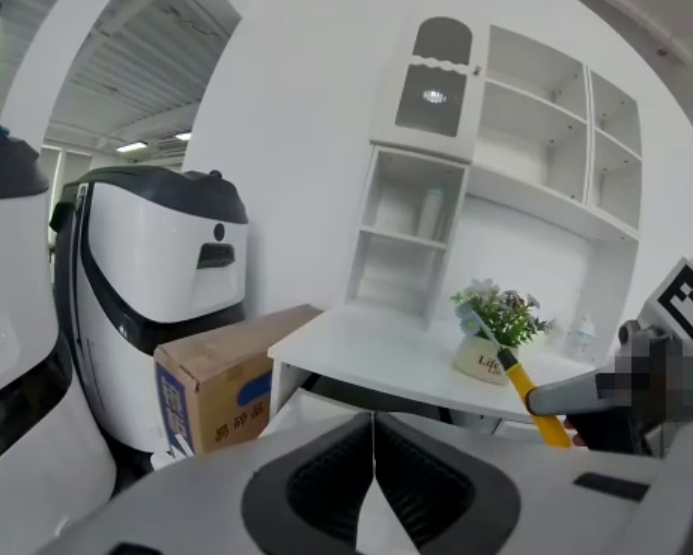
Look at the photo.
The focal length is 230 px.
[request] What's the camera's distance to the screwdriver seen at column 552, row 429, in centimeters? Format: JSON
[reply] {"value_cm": 11.7}
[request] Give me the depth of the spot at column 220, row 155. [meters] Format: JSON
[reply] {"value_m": 1.061}
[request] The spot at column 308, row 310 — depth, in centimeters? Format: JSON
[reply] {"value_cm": 87.7}
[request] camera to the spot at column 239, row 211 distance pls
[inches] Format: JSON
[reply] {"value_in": 30.1}
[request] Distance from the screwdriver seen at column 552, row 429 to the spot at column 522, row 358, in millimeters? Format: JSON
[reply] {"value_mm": 533}
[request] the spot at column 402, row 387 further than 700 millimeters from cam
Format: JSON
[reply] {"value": false}
